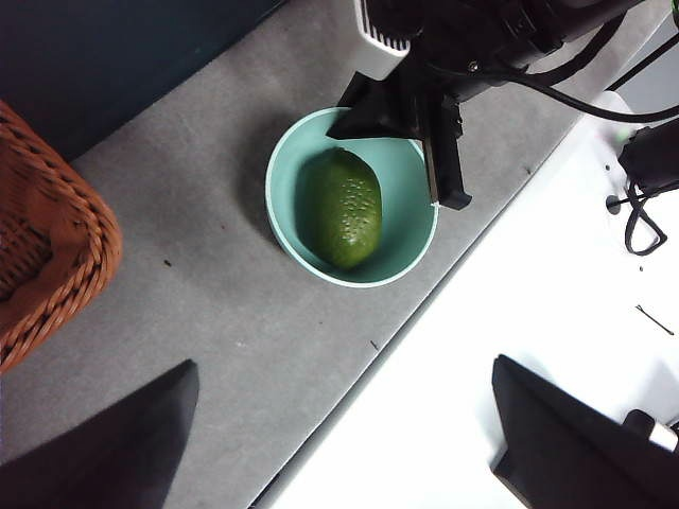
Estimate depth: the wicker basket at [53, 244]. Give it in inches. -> 10.9 inches, roughly.
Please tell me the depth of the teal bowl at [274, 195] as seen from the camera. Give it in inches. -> I'd say 12.4 inches.
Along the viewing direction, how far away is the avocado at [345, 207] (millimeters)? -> Around 317 millimeters.
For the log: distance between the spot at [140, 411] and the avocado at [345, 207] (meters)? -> It's about 0.235 meters.
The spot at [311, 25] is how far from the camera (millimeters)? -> Estimated at 383 millimeters.
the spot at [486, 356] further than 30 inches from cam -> nope
